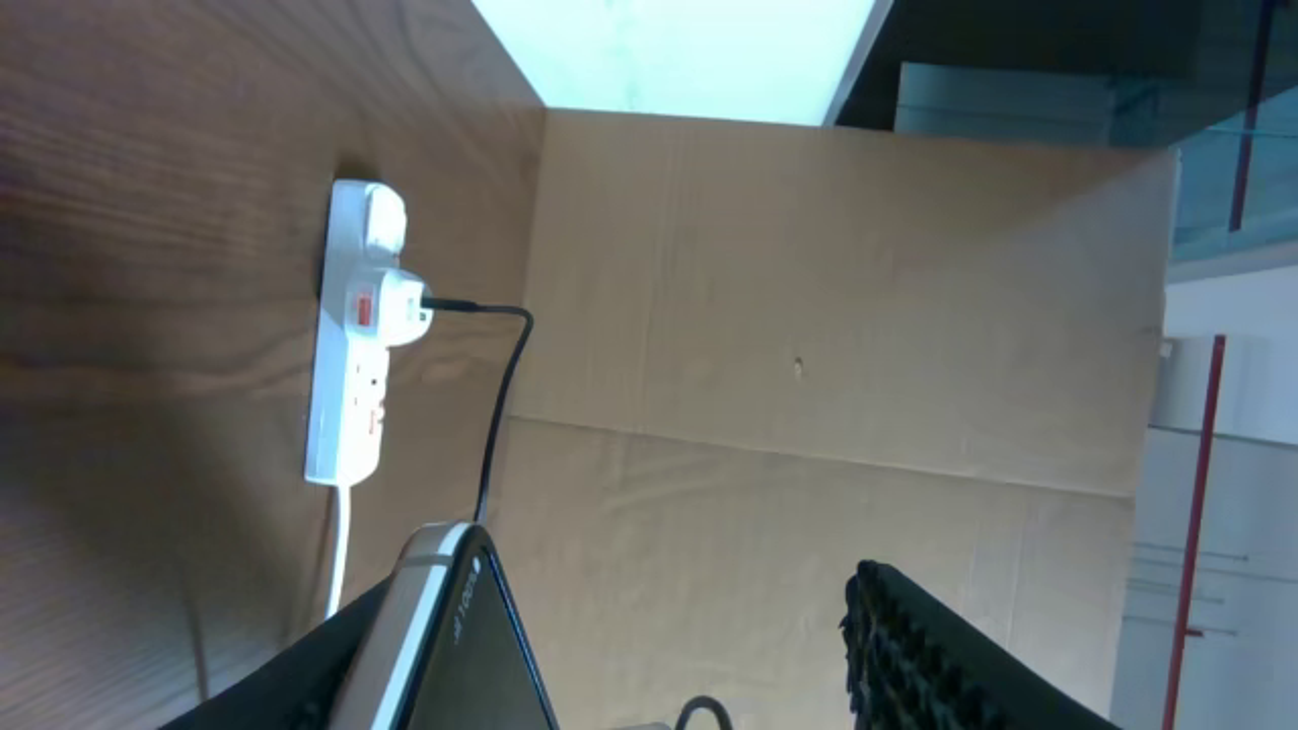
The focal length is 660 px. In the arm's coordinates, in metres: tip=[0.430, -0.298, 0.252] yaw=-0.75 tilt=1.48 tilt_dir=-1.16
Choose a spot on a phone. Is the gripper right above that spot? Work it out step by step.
Phone: pixel (443, 672)
Spot straight below the gripper: (508, 582)
Gap right in the picture: about -0.016 m
Gap up in the picture: about 0.014 m (as if seen from straight overhead; perspective puts the point's pixel below the landing spot)
Picture right, in the arm's axes = (cos(yaw), sin(yaw)) = (cos(-0.75), sin(-0.75)) = (0.732, -0.682)
Picture up, in the arm's axes = (-sin(yaw), cos(yaw)) = (0.682, 0.732)
Move = gap right * picture right + gap up * picture up = -0.016 * (0.732, -0.682) + 0.014 * (0.682, 0.732) = (-0.002, 0.021) m
Target = tip + move = (0.430, -0.298) + (-0.002, 0.021) = (0.428, -0.277) m
Length of the move = sqrt((-0.002)^2 + 0.021^2) = 0.021 m
Lined up (within 0.02 m)? 0.021 >= 0.02, so no
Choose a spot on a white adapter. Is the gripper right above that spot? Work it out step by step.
White adapter: pixel (376, 317)
Spot straight below the gripper: (508, 582)
Gap right in the picture: about 0.236 m (as if seen from straight overhead; perspective puts the point's pixel left of the landing spot)
Gap up in the picture: about -0.204 m (as if seen from straight overhead; perspective puts the point's pixel above the landing spot)
Picture right, in the arm's axes = (cos(yaw), sin(yaw)) = (cos(-0.75), sin(-0.75)) = (0.732, -0.682)
Picture up, in the arm's axes = (-sin(yaw), cos(yaw)) = (0.682, 0.732)
Move = gap right * picture right + gap up * picture up = 0.236 * (0.732, -0.682) + (-0.204) * (0.682, 0.732) = (0.034, -0.310) m
Target = tip + move = (0.430, -0.298) + (0.034, -0.310) = (0.464, -0.608) m
Length of the move = sqrt(0.034^2 + (-0.310)^2) = 0.312 m
Lined up (within 0.02 m)? 0.312 >= 0.02, so no
